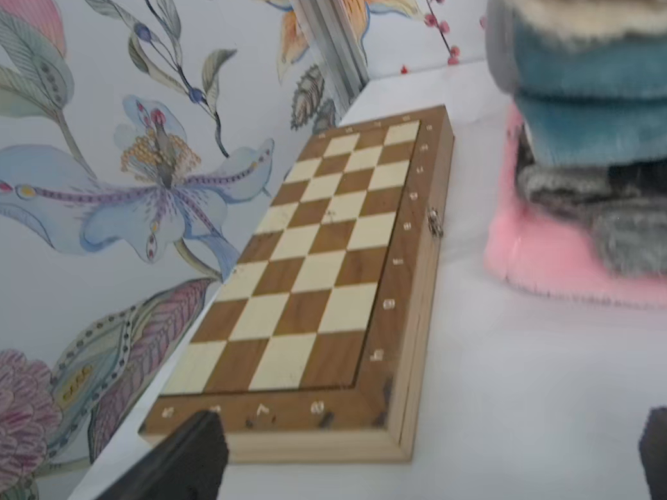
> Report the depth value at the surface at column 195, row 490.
Around 101 millimetres.
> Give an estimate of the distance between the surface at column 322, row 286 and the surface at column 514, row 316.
Around 100 millimetres.
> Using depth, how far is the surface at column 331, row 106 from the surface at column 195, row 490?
Around 499 millimetres.
